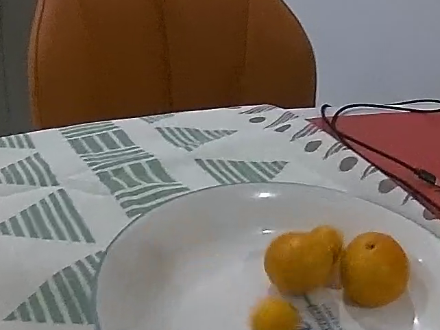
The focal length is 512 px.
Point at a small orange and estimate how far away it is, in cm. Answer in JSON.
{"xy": [275, 319], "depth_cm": 24.3}
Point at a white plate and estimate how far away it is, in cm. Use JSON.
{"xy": [178, 248], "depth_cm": 28.8}
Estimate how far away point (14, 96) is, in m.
1.552
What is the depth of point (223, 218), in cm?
30.9
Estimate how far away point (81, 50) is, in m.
0.647
